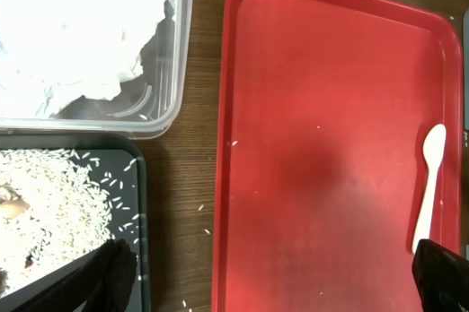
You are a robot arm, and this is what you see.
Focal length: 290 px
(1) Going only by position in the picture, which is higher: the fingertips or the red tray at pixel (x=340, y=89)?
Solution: the red tray at pixel (x=340, y=89)
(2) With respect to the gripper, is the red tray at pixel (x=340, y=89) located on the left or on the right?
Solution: right
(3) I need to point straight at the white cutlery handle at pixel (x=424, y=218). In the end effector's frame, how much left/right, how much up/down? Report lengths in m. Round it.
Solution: 0.18 right; 0.15 down
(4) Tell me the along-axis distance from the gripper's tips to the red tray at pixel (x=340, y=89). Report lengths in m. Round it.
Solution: 0.24
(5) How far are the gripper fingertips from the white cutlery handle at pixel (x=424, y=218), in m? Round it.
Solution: 0.31
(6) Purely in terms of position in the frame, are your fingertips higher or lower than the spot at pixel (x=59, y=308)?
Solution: higher
